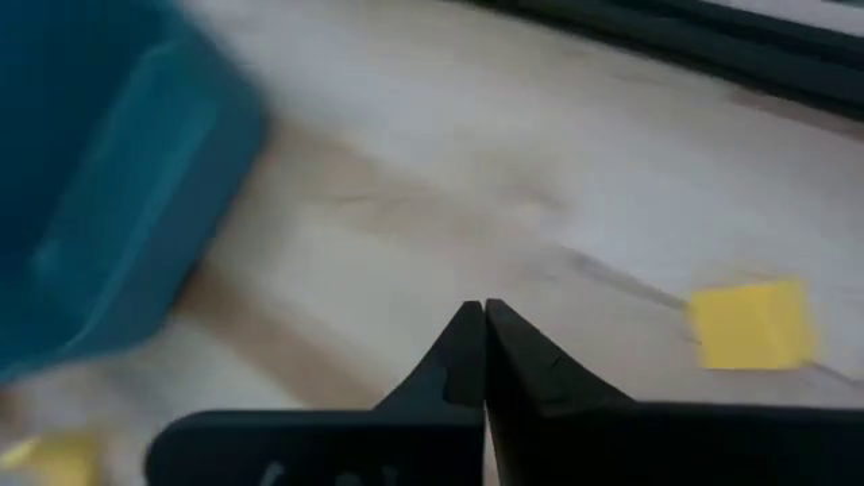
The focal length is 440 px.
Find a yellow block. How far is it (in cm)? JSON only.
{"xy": [752, 324], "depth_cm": 17.3}
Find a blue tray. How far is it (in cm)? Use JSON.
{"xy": [110, 203], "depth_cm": 28.3}
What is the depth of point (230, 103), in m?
0.226
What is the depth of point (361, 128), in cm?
24.3
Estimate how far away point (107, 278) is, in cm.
27.6
